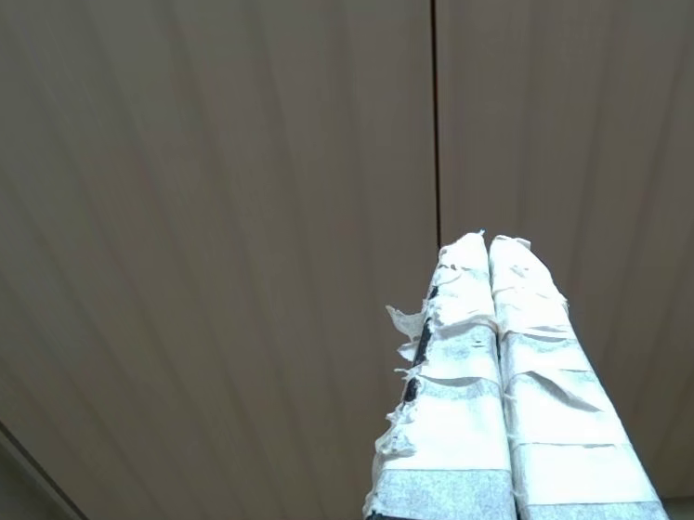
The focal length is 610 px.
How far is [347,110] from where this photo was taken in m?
0.383

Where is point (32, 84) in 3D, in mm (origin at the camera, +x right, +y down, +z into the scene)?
(-179, -101, 388)

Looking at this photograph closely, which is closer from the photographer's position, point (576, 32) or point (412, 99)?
point (576, 32)

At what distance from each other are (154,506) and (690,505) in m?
0.695

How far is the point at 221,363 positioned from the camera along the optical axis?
552mm

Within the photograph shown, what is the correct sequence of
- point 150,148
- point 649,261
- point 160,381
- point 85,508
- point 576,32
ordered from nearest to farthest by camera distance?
point 576,32 < point 150,148 < point 649,261 < point 160,381 < point 85,508

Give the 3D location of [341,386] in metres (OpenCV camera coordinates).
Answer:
(-0.004, 0.119, 0.569)

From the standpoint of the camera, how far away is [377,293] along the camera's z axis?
486 millimetres

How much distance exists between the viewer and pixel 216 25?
35.5 cm

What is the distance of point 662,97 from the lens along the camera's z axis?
0.364 m

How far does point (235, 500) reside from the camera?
0.729 meters

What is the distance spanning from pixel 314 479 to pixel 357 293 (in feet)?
0.990

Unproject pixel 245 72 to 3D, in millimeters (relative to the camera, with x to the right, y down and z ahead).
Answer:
(-57, -108, 371)

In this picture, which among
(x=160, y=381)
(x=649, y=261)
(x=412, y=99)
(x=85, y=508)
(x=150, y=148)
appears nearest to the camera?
(x=412, y=99)

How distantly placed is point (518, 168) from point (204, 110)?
7.98 inches

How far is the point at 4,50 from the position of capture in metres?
0.376

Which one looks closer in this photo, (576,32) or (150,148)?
(576,32)

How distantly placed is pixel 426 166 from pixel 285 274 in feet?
0.466

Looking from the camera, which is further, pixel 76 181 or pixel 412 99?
pixel 76 181

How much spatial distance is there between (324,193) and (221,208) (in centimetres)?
7.2

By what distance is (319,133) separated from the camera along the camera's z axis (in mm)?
395

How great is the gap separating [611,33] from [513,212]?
13.4 cm

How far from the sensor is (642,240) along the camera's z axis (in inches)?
17.29
